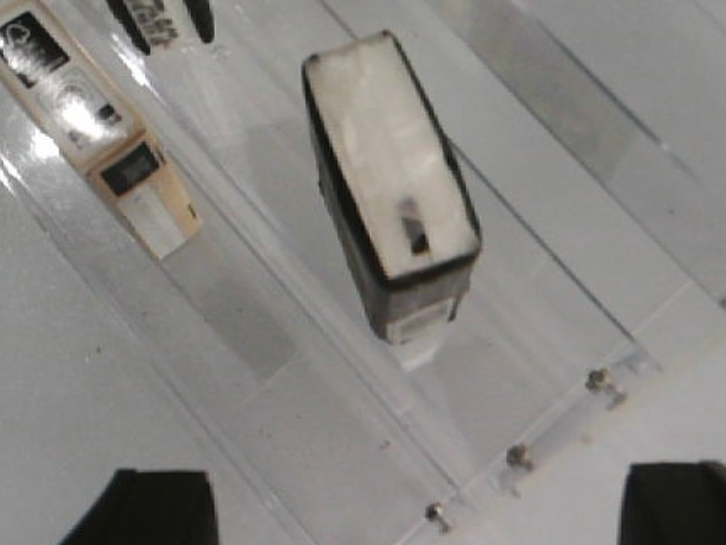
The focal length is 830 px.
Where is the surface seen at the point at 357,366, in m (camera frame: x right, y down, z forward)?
(-0.002, 0.036, 0.318)

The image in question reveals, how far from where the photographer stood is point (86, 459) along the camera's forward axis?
308 millimetres

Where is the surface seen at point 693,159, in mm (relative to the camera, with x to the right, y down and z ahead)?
(137, -47, 343)

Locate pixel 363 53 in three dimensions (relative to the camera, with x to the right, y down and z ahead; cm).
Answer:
(0.0, -4.8, 18.5)

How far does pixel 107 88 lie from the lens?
250 mm

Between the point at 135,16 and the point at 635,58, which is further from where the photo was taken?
the point at 635,58

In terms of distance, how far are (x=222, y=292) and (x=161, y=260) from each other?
2.7cm

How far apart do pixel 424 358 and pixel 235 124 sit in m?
0.123

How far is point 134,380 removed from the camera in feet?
1.036

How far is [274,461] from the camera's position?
0.308 m

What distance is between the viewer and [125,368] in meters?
0.317

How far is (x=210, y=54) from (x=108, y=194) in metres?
0.116

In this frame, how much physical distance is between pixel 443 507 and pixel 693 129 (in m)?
0.188

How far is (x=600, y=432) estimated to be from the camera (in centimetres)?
31.1

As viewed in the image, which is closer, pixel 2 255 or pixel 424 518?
pixel 424 518

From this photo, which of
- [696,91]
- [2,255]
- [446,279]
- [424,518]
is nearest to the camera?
[446,279]

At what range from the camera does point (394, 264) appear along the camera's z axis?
0.567 feet

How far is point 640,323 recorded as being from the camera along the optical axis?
0.323 m

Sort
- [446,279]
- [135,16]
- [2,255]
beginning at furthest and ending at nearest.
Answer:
[2,255] > [135,16] > [446,279]

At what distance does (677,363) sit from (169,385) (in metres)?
0.195

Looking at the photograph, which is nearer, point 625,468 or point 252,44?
point 625,468

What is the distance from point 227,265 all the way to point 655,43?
20.6 cm

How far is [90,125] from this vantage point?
0.247 metres
